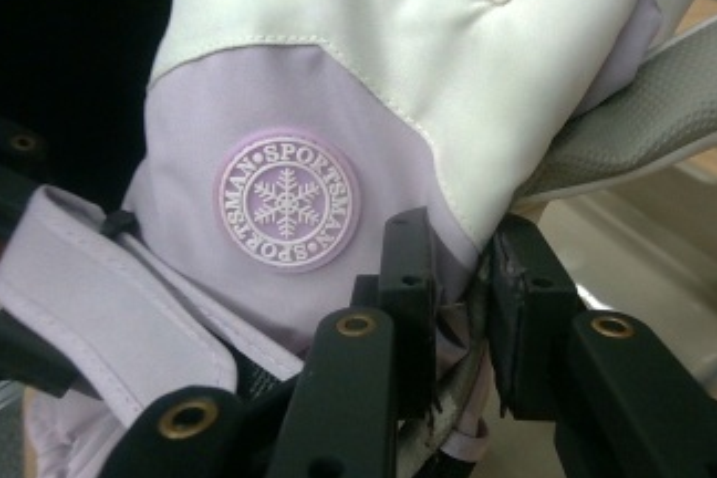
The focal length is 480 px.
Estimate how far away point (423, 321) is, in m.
0.075
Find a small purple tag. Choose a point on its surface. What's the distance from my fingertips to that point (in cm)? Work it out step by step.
Where the fingertips would meet: at (446, 257), depth ≈ 11.2 cm
Small purple tag: at (286, 189), depth ≈ 10.4 cm
Ahead = object depth − fingertip depth = 10.4 − 11.2 = -0.8 cm
Right of the fingertips ≈ -3.5 cm
Down from the fingertips ≈ -1.5 cm
Distance = √(ahead² + right² + down²) = √((-0.8)² + (-3.5)² + (-1.5)²) = 3.9 cm
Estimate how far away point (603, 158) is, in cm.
10.1
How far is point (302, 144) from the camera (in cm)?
10.2
